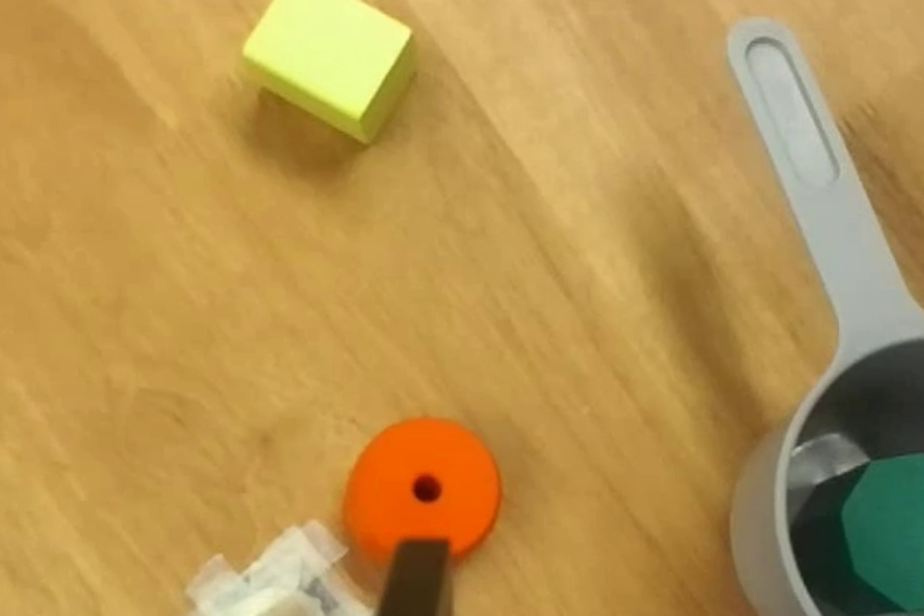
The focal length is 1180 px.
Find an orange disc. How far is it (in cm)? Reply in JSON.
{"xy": [427, 480], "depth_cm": 29.4}
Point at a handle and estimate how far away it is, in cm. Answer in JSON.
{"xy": [876, 307], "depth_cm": 26.8}
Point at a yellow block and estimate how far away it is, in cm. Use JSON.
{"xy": [326, 47], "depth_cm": 29.6}
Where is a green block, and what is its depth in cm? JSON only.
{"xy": [891, 523], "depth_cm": 28.0}
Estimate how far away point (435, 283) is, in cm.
31.9
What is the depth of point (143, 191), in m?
0.312
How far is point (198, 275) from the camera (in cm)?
31.0
